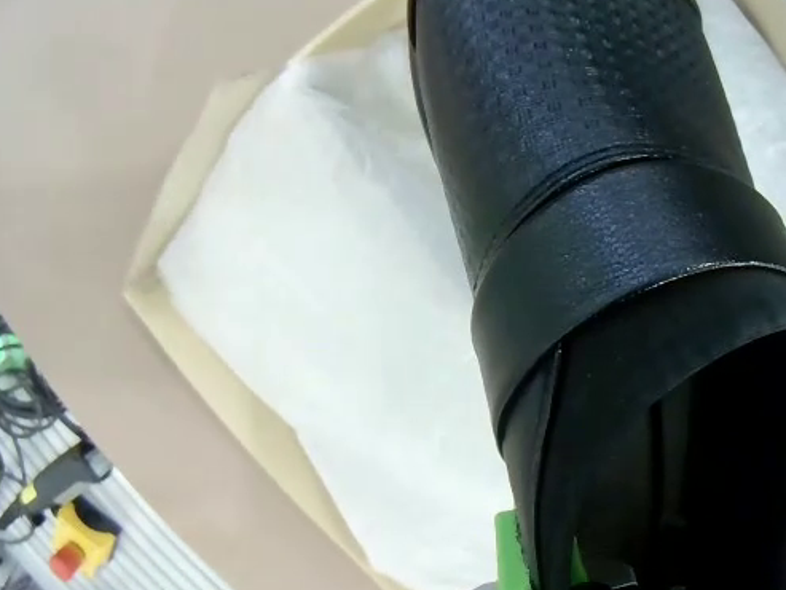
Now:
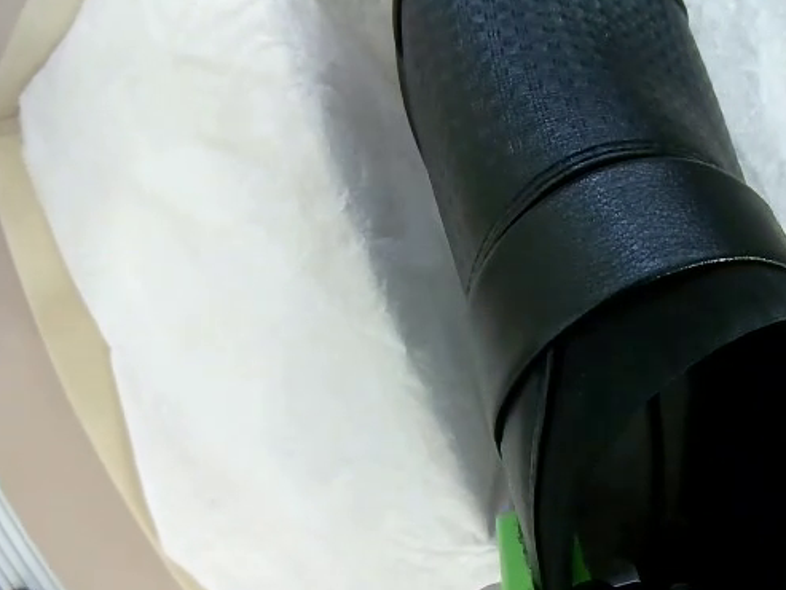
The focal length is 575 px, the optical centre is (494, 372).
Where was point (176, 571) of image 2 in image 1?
[379, 581]
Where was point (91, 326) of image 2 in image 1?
[275, 414]
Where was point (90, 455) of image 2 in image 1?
[291, 510]
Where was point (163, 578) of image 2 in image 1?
[368, 589]
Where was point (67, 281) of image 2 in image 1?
[245, 386]
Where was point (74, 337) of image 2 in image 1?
[261, 425]
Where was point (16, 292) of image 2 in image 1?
[199, 404]
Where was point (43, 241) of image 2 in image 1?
[214, 361]
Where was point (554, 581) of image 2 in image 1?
on the gripper
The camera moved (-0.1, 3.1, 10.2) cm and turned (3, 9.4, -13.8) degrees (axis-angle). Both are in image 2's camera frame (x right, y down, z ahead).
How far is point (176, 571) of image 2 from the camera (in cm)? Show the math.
Same point in image 1: (379, 581)
Lens distortion: too large to triangulate
Depth ≈ 33.7 cm
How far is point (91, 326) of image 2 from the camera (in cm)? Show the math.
Same point in image 1: (275, 414)
Lens distortion: too large to triangulate
Depth ≈ 28.1 cm
